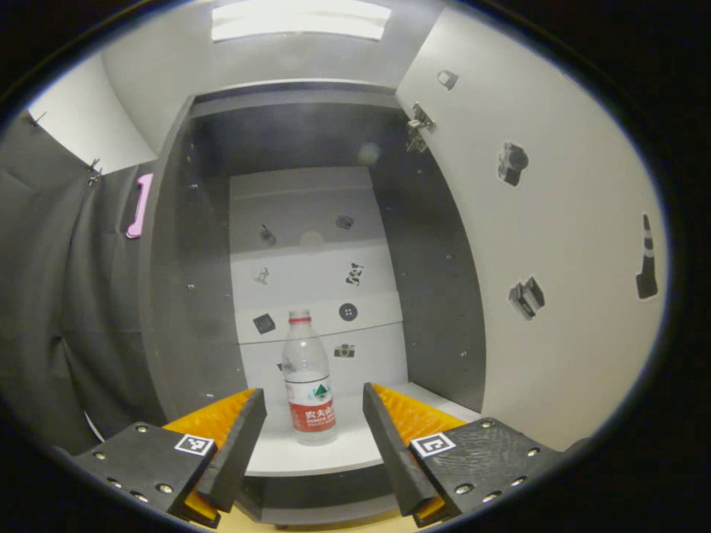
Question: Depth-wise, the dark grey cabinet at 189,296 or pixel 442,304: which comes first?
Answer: the dark grey cabinet at 189,296

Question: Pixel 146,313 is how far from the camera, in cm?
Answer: 14.9 cm

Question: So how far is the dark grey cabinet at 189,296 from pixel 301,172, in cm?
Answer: 49.0 cm

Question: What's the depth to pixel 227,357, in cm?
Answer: 34.0 cm

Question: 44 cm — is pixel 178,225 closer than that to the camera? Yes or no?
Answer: yes

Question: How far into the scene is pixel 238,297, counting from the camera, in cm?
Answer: 46.6 cm

